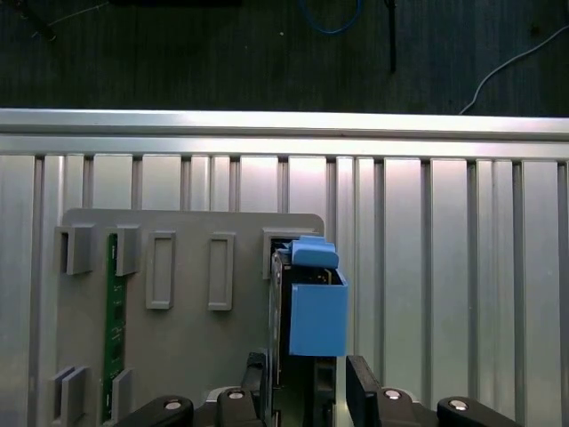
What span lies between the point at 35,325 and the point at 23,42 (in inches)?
48.69

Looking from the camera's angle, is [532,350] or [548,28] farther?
[548,28]

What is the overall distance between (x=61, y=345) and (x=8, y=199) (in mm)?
124

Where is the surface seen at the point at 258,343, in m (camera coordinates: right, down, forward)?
(-0.021, 0.098, 0.273)

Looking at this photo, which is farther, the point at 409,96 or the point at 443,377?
the point at 409,96

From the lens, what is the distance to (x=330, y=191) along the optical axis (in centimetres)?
29.2

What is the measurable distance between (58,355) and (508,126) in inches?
16.15

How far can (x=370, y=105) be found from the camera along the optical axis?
3.717 ft

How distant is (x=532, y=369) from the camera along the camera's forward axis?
0.291 meters

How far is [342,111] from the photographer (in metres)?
1.130

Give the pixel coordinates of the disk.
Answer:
(306, 306)

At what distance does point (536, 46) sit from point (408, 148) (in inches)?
49.26

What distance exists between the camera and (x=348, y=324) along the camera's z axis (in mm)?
288

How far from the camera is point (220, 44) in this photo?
1.130 metres

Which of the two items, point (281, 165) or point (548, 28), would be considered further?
point (548, 28)

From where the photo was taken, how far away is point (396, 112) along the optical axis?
1136 millimetres

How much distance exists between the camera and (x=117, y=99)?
3.655 ft

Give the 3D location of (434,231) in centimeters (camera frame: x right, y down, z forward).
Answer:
(12.4, 1.1, 29.1)

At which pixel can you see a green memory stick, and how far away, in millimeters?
[113,311], 253 millimeters
